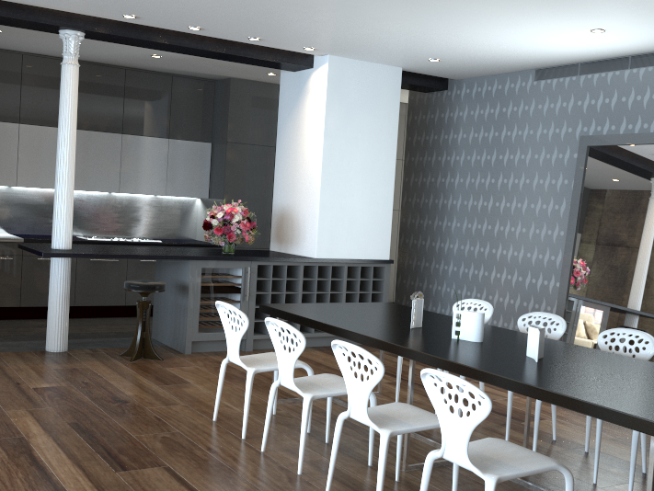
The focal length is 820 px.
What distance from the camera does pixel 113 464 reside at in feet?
14.6

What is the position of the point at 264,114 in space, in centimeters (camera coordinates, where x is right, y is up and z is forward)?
(-80, 167, 1039)

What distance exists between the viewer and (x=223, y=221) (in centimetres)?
795

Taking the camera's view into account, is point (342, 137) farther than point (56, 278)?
Yes

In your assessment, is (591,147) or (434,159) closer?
(591,147)

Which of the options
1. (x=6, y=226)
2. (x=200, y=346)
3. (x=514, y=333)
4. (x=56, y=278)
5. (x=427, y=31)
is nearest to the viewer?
(x=514, y=333)

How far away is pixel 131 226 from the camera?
1038 centimetres

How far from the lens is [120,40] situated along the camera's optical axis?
758 cm

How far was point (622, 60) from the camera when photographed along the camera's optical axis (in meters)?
7.42

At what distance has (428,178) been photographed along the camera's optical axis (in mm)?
9683

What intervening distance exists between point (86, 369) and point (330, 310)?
2.27m

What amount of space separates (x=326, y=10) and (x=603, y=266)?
133 inches

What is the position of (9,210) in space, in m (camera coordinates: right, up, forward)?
(-3.74, 0.42, 9.57)

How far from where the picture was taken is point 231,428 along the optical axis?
530cm

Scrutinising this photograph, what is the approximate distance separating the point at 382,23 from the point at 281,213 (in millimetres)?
2856

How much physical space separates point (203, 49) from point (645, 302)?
4.62 meters

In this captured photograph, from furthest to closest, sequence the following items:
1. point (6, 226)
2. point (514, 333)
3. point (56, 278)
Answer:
point (6, 226)
point (56, 278)
point (514, 333)

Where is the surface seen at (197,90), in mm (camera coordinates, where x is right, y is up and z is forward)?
(-1647, 1968, 10327)

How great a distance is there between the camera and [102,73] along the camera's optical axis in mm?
9664

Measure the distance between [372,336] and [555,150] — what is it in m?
4.03

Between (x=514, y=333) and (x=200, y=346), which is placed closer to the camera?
(x=514, y=333)

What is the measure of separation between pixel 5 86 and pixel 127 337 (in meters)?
3.23

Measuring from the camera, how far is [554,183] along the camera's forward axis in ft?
26.4
